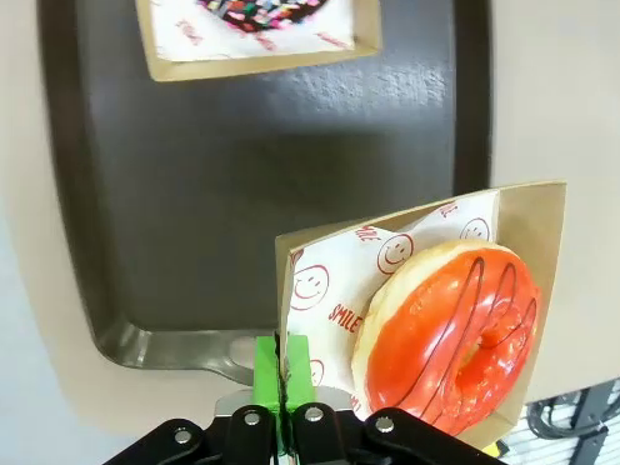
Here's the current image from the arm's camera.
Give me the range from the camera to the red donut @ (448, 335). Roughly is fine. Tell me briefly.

The red donut @ (448, 335) has a depth from the camera of 0.16 metres.

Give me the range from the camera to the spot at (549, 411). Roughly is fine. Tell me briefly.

The spot at (549, 411) has a depth from the camera of 0.61 metres.

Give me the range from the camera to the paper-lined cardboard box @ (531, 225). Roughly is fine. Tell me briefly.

The paper-lined cardboard box @ (531, 225) has a depth from the camera of 0.19 metres.

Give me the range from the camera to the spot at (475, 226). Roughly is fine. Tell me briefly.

The spot at (475, 226) has a depth from the camera of 0.18 metres.

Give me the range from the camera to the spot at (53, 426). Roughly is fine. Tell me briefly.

The spot at (53, 426) has a depth from the camera of 0.38 metres.

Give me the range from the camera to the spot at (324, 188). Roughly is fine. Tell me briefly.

The spot at (324, 188) has a depth from the camera of 0.31 metres.

